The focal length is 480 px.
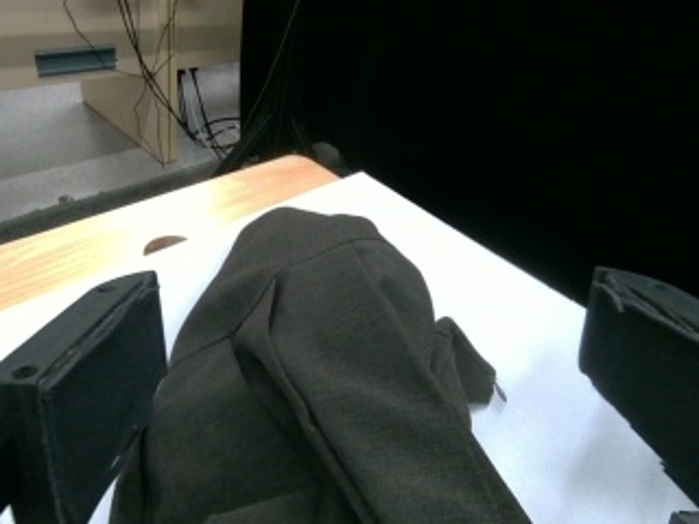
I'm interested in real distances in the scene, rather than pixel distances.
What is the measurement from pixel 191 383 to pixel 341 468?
113mm

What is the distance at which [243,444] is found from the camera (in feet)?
0.715

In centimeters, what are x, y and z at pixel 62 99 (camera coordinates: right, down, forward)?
(-113.0, -64.1, 179.0)

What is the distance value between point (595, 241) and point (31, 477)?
1128mm

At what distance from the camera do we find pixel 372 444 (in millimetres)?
173

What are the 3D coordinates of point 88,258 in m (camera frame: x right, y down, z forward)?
(-0.222, -0.003, 0.389)

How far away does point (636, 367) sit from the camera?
0.265ft

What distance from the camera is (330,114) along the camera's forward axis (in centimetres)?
146.4

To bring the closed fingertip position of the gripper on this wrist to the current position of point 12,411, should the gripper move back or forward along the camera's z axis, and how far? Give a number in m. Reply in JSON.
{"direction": "back", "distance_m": 0.058}

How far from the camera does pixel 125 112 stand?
63.24 inches

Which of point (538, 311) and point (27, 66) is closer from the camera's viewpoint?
point (538, 311)

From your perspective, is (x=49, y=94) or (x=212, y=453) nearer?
(x=212, y=453)

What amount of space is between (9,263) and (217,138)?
1.470 metres

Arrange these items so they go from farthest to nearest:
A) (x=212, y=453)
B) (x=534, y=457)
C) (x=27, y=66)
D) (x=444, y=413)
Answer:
1. (x=27, y=66)
2. (x=534, y=457)
3. (x=212, y=453)
4. (x=444, y=413)

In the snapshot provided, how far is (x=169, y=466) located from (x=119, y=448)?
6.65 inches

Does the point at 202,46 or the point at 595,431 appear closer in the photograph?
the point at 595,431

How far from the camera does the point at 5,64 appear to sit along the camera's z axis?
110.9cm

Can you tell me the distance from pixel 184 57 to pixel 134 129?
13.51 inches

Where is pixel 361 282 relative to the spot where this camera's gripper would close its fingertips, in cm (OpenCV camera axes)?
(0.3, 0.3, 11.7)

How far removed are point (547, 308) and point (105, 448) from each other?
0.439 m

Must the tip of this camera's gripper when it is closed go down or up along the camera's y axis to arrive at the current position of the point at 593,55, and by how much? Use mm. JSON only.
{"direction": "up", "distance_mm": 397}

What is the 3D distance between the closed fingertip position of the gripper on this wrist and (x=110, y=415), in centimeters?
6.1

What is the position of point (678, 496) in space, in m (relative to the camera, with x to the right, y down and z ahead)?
(0.217, 0.156, 0.325)

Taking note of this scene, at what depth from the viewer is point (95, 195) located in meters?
1.381

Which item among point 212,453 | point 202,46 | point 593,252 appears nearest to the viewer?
point 212,453

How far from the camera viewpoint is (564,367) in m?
0.396

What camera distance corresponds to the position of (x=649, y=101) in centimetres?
88.1
